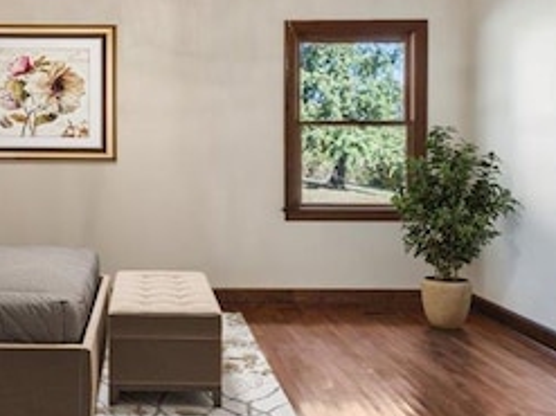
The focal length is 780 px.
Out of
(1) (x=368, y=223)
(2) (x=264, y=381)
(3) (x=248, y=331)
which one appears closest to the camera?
(2) (x=264, y=381)

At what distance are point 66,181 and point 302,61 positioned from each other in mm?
1957

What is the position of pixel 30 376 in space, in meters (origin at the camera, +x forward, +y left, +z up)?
(3.05, 1.00, -0.68)

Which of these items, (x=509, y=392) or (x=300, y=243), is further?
(x=300, y=243)

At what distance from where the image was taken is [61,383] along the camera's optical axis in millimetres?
3081

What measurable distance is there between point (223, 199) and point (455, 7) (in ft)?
7.22

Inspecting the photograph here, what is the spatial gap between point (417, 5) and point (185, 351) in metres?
3.53

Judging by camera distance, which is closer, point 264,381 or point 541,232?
point 264,381

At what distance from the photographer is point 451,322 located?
5.41 m

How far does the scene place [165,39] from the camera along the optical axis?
18.2 feet

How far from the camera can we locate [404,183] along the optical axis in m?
5.71

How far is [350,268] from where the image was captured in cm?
595

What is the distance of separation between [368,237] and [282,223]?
2.07 feet

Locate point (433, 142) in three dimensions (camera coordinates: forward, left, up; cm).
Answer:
(556, -102, 46)

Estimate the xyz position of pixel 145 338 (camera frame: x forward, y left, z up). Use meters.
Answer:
(3.42, 0.59, -0.57)

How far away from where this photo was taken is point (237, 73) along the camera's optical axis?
568 centimetres

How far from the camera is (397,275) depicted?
237 inches

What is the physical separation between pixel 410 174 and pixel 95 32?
2391 millimetres

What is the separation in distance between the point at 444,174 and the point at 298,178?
1.05m

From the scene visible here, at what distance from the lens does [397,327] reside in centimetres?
544

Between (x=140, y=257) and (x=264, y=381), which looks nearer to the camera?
(x=264, y=381)

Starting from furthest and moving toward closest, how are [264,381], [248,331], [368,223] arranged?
[368,223]
[248,331]
[264,381]

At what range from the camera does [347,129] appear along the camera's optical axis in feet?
19.5
